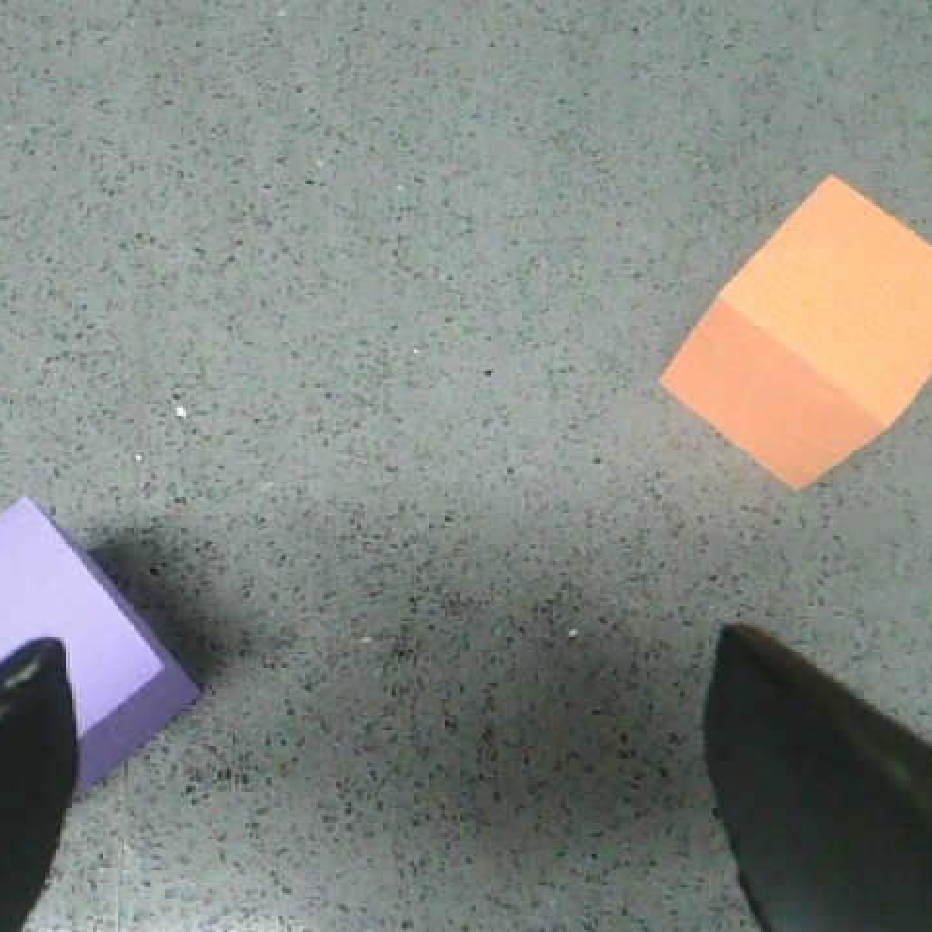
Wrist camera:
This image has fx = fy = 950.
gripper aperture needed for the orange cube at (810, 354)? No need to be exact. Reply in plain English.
The orange cube at (810, 354) is roughly 6 centimeters across.
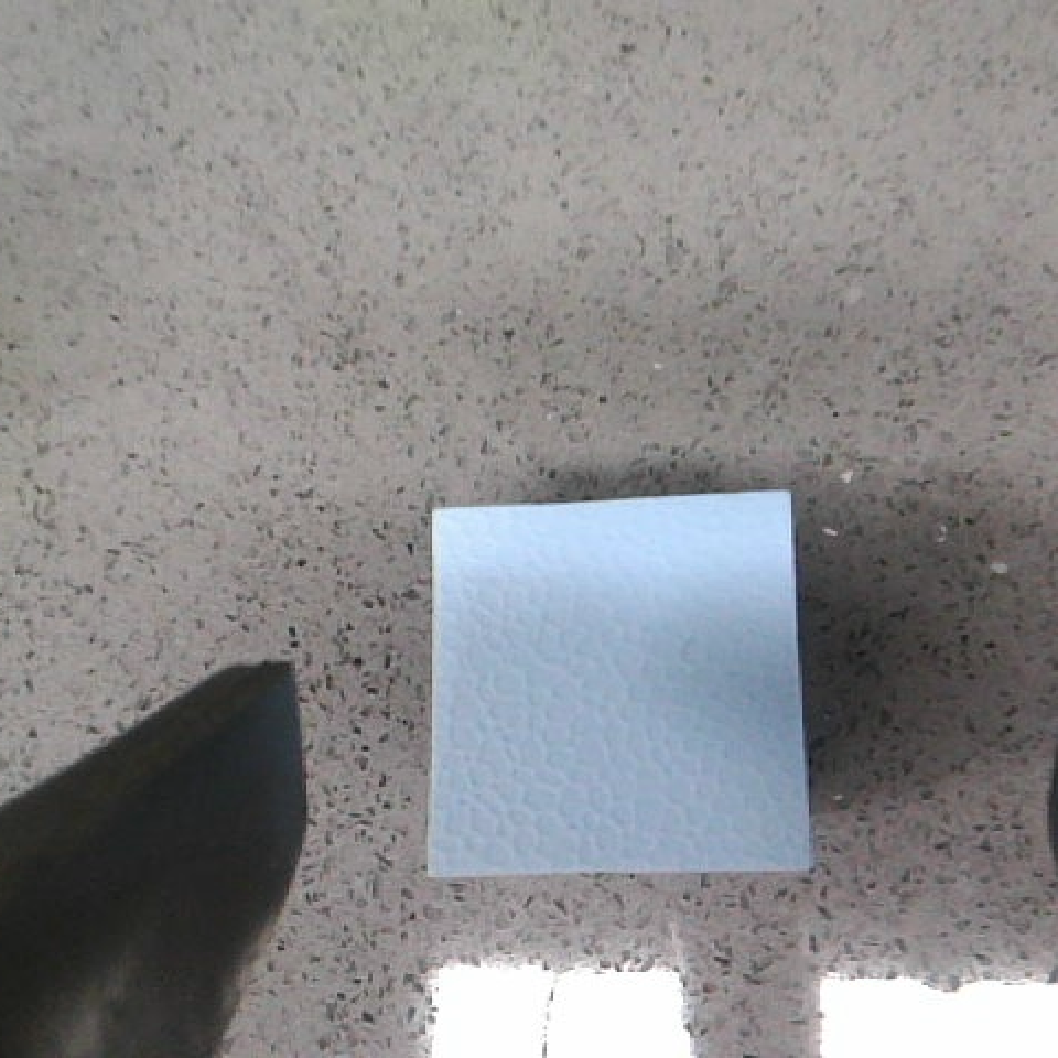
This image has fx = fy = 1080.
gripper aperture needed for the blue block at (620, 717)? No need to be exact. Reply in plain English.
The blue block at (620, 717) is roughly 6 centimeters across.
